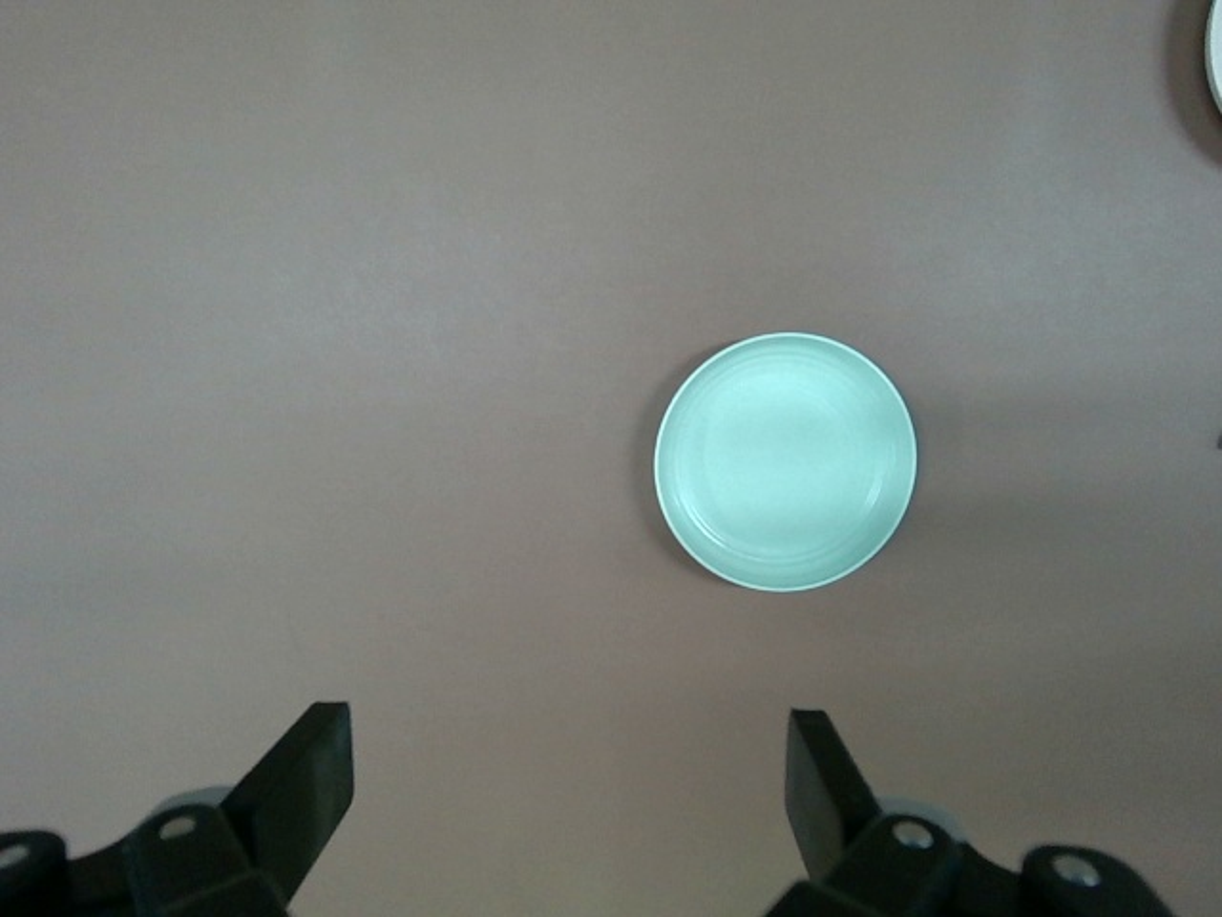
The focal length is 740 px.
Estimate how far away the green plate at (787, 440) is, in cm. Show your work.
Actual size ≈ 19.9 cm
Edge pixels: (655, 462), (915, 462)
Size in pixels = 915 − 655 = 260 px
Depth = focal length × actual size / size in pixels = 740 × 19.9 / 260 = 56.6 cm
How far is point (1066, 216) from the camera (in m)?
0.560
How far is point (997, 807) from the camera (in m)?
0.636
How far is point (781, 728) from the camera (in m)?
0.626
